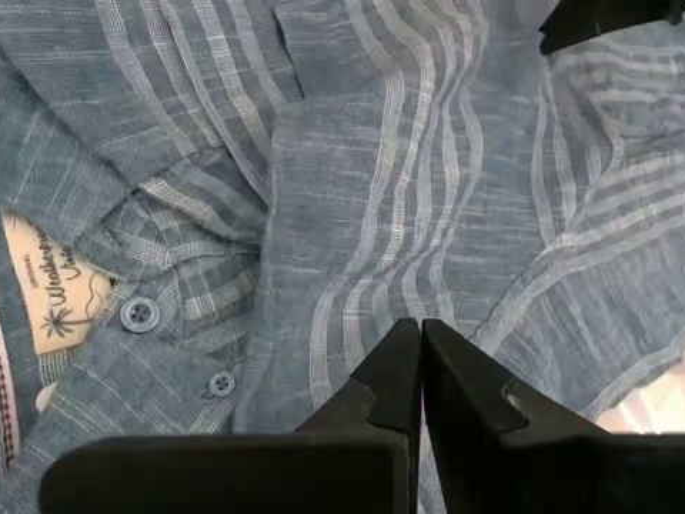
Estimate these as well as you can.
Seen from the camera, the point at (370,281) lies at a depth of 19.9 cm.
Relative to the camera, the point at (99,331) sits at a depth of 15.9 cm.
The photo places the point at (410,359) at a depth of 8.1 cm.
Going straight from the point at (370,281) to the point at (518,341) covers 9.3 cm.
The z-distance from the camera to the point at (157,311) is 17.0 cm.
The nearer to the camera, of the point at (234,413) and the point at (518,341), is the point at (234,413).
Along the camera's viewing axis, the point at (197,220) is 17.9 cm out.
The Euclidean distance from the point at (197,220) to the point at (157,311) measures 3.7 cm.
